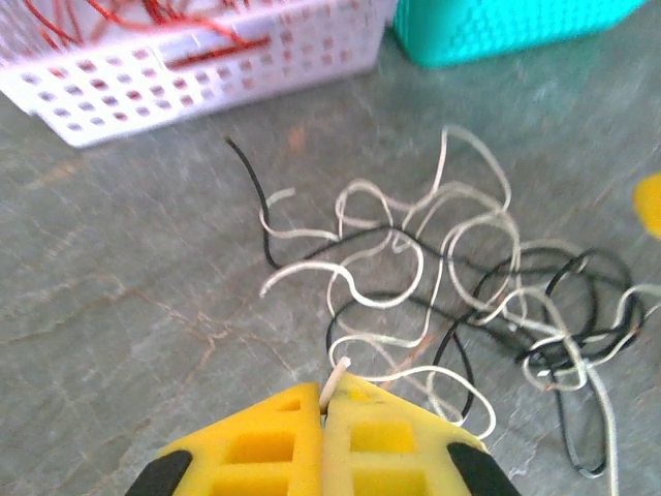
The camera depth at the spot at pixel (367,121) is thirty-one centimetres.
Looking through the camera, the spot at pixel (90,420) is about twenty-two centimetres away.
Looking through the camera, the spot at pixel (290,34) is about twenty-six centimetres away.
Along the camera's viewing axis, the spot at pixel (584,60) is thirty-four centimetres out.
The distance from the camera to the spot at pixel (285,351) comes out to twenty-four centimetres.
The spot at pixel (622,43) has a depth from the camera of thirty-five centimetres.
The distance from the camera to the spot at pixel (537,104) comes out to thirty-two centimetres.
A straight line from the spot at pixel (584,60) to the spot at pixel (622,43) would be four centimetres long.
